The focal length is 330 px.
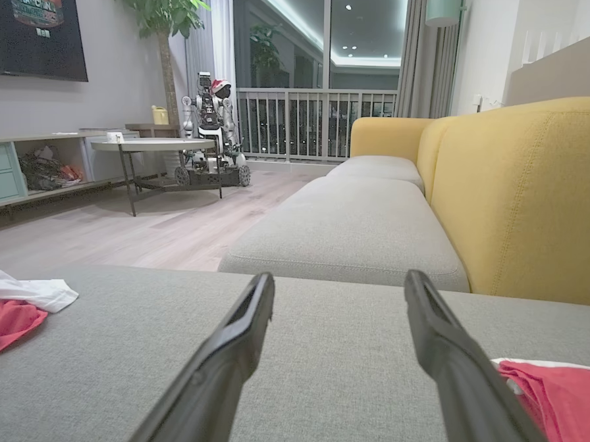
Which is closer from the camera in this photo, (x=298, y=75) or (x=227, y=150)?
(x=227, y=150)

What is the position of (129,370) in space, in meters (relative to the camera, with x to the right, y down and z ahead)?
(-0.159, 0.145, 0.331)

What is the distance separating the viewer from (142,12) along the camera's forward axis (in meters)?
3.151

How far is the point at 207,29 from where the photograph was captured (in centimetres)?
387.3

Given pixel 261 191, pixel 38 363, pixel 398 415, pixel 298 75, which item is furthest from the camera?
pixel 298 75

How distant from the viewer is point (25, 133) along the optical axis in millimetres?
2380

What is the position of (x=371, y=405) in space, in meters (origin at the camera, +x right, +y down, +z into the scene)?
(0.066, 0.159, 0.273)

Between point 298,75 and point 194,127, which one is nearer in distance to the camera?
point 194,127

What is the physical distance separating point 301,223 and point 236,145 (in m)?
2.604

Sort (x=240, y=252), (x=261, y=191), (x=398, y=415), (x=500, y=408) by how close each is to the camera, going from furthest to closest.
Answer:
(x=261, y=191), (x=240, y=252), (x=398, y=415), (x=500, y=408)

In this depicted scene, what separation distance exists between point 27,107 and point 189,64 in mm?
1857

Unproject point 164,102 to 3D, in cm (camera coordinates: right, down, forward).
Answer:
(-135.9, -124.6, 363.3)

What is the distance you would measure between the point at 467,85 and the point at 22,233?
124.24 inches

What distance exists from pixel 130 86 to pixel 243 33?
1644 millimetres

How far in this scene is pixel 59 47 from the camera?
247.7cm

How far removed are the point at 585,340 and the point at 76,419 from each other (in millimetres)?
532

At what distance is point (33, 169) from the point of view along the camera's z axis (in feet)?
7.741

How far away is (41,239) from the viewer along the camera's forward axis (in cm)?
190.9

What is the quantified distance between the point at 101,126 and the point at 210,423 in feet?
11.142

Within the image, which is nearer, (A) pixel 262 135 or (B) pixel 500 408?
(B) pixel 500 408

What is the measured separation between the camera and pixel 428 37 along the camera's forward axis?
3.203m

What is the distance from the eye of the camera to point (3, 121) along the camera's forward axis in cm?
225.1

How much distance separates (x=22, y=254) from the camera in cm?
169.5
